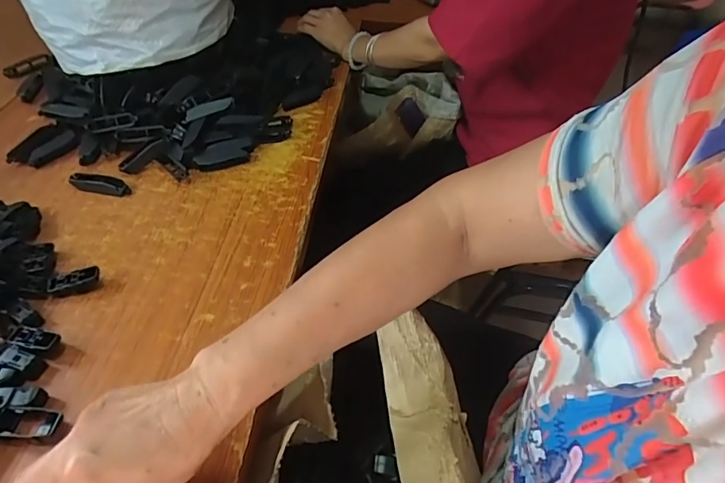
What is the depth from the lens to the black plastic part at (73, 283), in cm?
46.6
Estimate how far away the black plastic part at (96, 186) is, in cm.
57.0
